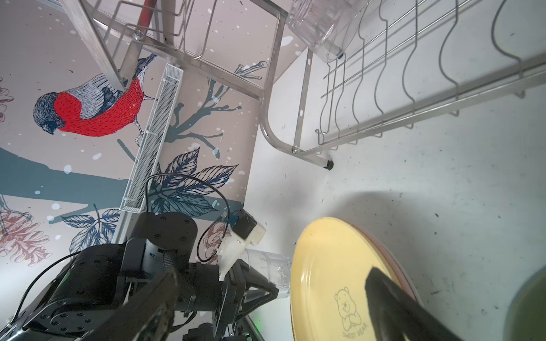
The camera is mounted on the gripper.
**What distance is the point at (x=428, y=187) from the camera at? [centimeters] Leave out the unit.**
20.9

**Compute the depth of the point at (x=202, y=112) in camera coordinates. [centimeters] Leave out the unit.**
76.2

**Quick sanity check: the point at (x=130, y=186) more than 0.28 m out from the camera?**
Yes

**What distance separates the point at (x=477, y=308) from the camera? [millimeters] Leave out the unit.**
158

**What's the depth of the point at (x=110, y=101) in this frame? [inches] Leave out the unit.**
24.9

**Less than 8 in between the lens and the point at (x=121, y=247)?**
No

